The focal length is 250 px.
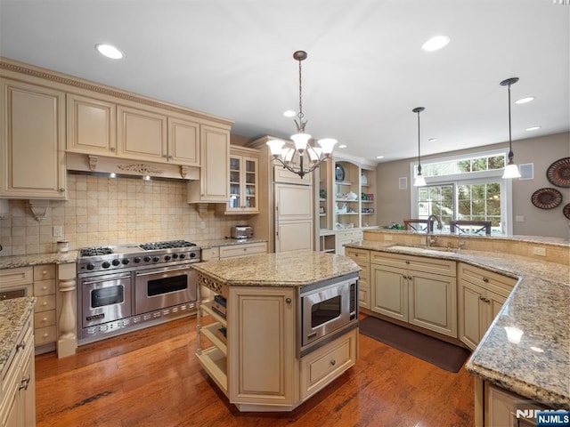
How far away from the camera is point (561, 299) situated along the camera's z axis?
4.44 ft

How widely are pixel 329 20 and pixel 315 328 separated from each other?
2093 mm

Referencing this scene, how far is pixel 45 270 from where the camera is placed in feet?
7.67

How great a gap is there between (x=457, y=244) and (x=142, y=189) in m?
4.07

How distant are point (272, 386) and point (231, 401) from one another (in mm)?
301

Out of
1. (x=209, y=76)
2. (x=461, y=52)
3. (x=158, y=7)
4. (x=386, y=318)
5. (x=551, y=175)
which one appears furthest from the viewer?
(x=551, y=175)

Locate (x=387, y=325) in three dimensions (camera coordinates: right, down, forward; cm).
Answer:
(124, 135, 300)

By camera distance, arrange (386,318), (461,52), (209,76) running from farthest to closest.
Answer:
(386,318), (209,76), (461,52)

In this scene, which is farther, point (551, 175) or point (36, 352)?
point (551, 175)

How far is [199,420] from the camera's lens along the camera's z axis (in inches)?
65.1

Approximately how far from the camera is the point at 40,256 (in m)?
2.51

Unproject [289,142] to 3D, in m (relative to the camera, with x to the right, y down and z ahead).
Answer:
(0.06, -1.13, 3.99)

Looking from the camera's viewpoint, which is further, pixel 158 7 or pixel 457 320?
pixel 457 320

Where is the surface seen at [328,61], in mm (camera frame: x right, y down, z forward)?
(368, -1293, 2125)

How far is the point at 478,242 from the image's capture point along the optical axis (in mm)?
2895

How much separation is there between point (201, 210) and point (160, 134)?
1.22m

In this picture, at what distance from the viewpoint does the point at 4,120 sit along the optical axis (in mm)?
2182

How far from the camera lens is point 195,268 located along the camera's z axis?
2018 mm

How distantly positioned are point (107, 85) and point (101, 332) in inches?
101

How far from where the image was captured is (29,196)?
7.52 ft

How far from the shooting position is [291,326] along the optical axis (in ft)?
5.36

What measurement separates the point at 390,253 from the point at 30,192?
3725 mm

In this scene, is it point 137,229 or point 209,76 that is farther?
point 137,229
